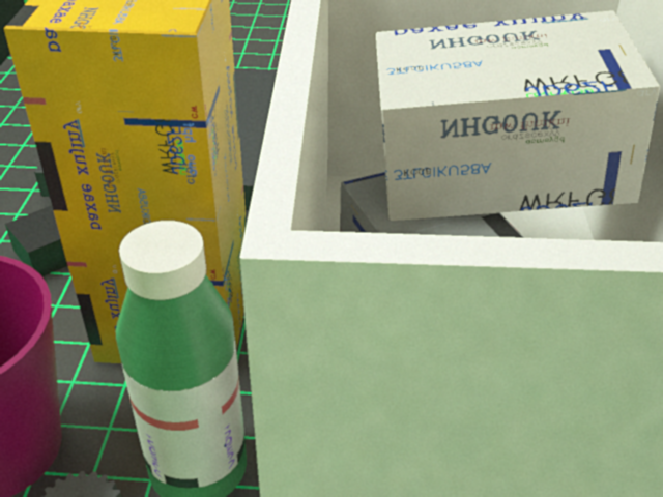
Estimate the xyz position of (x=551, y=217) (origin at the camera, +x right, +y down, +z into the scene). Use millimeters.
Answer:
(145, -20, 522)

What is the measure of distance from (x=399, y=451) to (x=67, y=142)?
18.7 centimetres

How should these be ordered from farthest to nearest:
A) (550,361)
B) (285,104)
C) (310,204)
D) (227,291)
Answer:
(227,291) > (310,204) > (285,104) > (550,361)

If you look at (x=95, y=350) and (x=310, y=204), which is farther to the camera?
(x=95, y=350)

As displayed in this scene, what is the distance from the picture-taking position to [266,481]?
0.303 meters

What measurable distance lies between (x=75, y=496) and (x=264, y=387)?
0.435 feet

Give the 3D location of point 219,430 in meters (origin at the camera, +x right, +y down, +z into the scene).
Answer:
(-0.047, 0.077, 0.333)

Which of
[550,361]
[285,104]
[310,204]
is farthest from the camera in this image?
[310,204]

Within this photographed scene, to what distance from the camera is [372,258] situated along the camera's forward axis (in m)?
0.231

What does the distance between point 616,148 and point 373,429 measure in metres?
0.184

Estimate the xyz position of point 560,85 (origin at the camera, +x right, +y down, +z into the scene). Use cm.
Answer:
(10.3, -7.3, 35.5)

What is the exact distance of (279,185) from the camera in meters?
0.259

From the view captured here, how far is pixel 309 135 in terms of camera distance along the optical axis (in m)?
0.323

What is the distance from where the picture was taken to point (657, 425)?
10.70 inches

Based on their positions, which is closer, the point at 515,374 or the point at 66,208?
the point at 515,374

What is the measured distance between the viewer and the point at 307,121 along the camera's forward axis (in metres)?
0.306

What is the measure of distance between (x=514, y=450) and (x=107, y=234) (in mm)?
204

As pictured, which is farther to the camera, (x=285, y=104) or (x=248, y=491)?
(x=248, y=491)

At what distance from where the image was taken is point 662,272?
0.228 metres

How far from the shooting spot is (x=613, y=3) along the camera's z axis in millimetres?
470

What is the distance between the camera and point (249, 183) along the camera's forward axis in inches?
20.36

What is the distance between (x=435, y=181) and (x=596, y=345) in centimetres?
15.1
